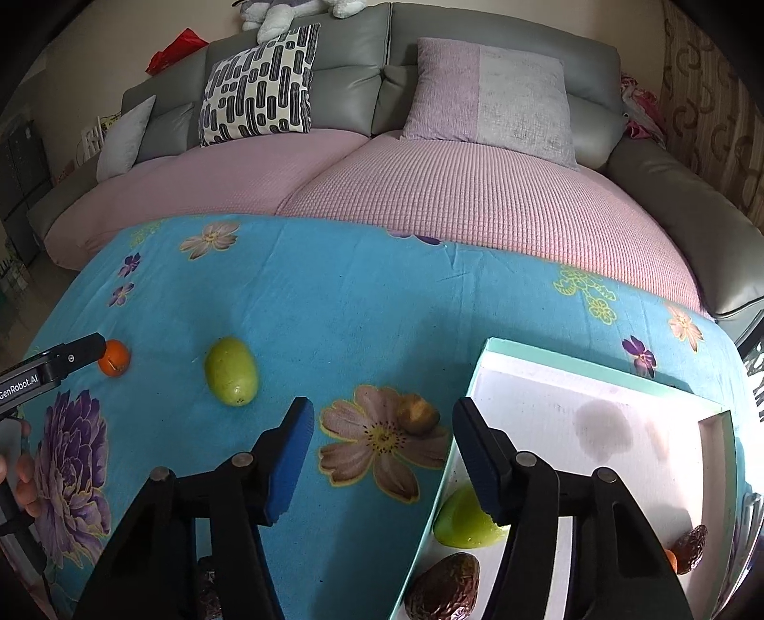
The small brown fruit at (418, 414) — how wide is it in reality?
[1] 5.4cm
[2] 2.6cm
[2] 2.6cm
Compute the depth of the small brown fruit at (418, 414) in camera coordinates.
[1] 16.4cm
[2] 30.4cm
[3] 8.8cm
[1] 16.4cm
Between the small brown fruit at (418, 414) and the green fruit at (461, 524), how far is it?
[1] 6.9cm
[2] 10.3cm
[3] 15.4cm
[1] 6.9cm
